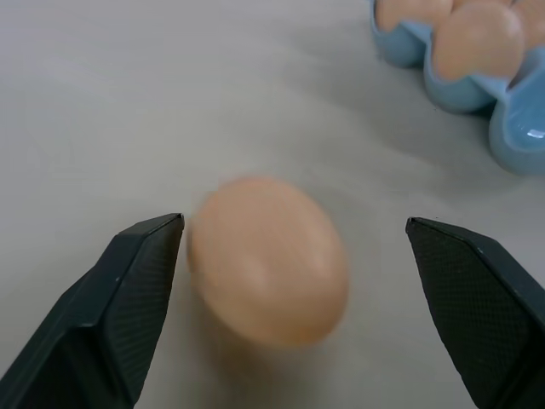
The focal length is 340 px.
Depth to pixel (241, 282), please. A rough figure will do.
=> 0.08 meters
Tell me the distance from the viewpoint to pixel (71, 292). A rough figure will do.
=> 0.06 meters
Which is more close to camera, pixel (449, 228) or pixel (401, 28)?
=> Pixel (449, 228)
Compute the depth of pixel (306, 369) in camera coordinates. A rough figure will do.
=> 0.09 meters
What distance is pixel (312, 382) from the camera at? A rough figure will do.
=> 0.09 meters
